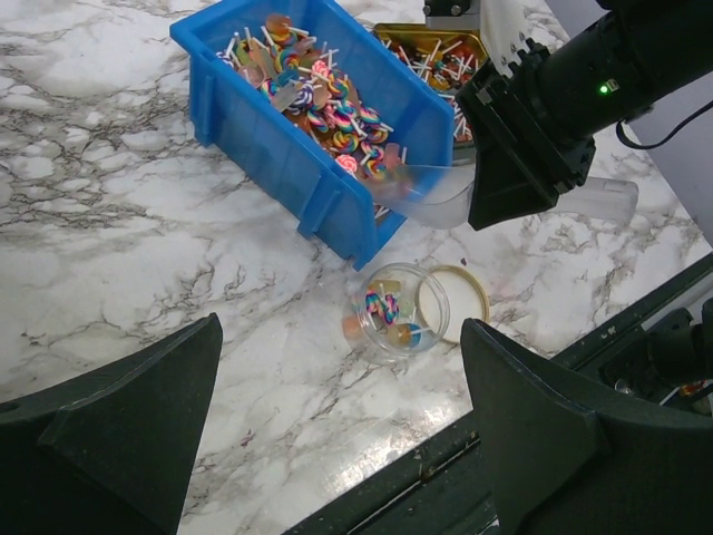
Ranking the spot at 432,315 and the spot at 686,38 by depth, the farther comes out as the spot at 432,315.
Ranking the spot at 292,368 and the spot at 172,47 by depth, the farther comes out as the spot at 172,47.
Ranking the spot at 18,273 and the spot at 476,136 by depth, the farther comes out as the spot at 18,273.
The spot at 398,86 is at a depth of 42 centimeters.
